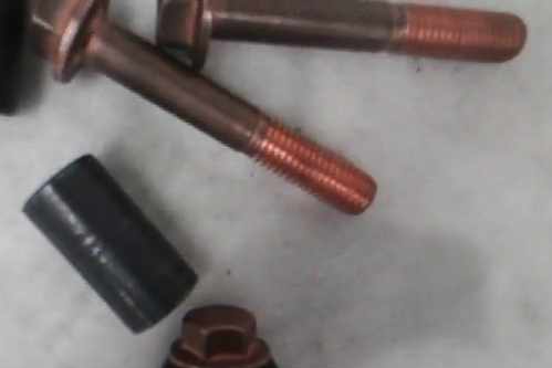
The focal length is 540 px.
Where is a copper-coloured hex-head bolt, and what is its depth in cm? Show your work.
Pixel: (435, 32)
Opposite edges: (157, 34), (526, 34)
Size in pixels = 526 − 157 = 369 px
Actual size ≈ 7.4 cm
Distance = focal length × actual size / size in pixels = 540 × 7.4 / 369 = 10.8 cm
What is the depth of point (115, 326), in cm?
12.6
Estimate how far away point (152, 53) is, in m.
0.103
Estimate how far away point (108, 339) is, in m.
0.126
